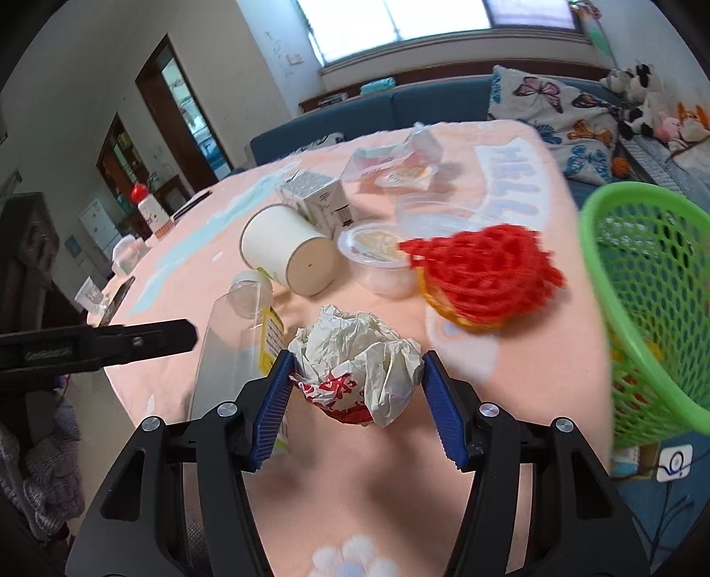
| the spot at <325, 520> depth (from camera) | 10.4 cm |
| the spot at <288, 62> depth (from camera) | 138.1 cm |
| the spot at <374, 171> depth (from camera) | 28.9 cm |
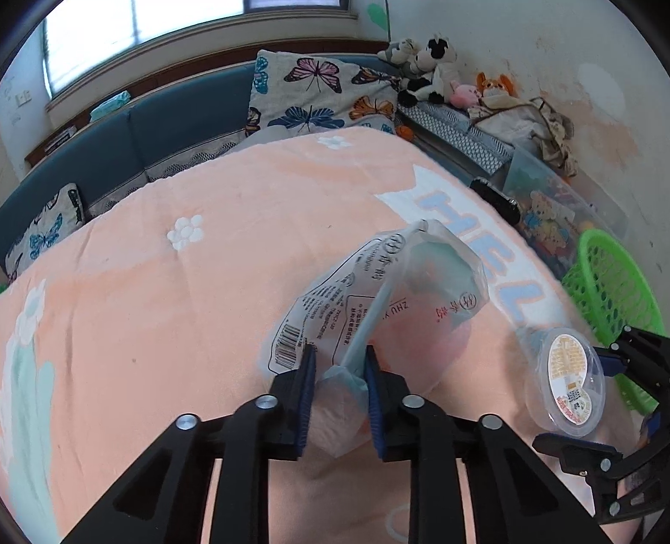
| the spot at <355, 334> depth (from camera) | 11.1 cm |
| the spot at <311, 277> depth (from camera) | 18.4 cm |
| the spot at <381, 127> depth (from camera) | 87.2 cm |
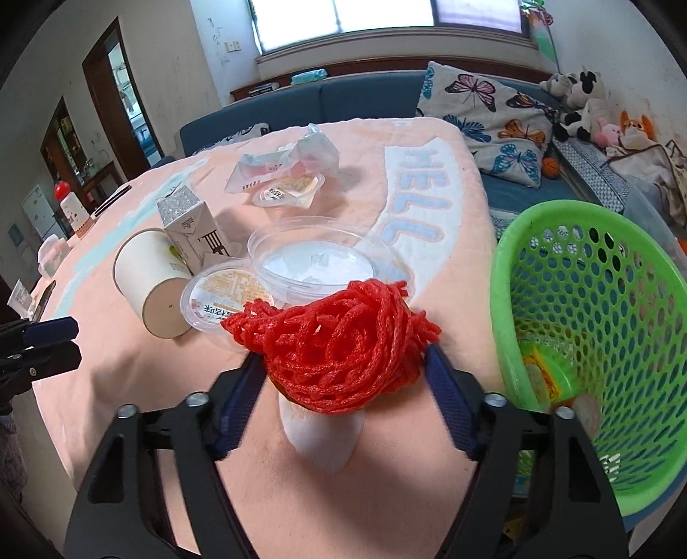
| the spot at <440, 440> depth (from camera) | 10.6 cm |
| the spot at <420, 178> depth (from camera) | 27.1 cm |
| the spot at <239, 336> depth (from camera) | 10.6 cm |
